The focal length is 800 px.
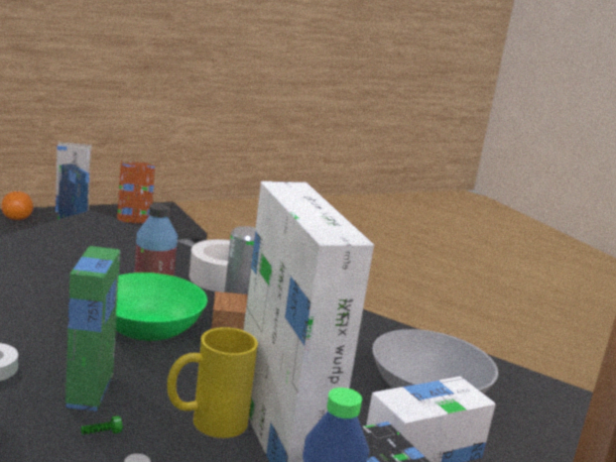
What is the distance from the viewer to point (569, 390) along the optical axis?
1.151 meters

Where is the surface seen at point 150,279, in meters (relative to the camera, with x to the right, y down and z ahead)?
(-0.239, 0.073, 1.201)

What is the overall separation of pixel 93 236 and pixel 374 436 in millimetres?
800

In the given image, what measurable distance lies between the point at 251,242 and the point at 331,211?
0.343 m

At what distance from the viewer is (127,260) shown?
1.372m

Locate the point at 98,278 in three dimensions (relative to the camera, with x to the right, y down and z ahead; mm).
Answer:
(-233, 53, 878)

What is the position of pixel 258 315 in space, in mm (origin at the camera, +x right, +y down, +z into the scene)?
(-58, 100, 933)

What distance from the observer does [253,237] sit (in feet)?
3.867

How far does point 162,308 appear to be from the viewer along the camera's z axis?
46.86 inches

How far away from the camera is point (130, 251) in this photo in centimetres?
141.1

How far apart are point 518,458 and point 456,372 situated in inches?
6.91

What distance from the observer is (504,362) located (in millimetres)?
1204

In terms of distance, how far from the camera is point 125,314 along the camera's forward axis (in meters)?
1.165

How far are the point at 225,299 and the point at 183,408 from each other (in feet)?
0.788

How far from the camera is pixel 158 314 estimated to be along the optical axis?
118.3cm

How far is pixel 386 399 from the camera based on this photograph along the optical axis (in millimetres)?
909

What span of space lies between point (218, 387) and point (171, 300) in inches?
12.63
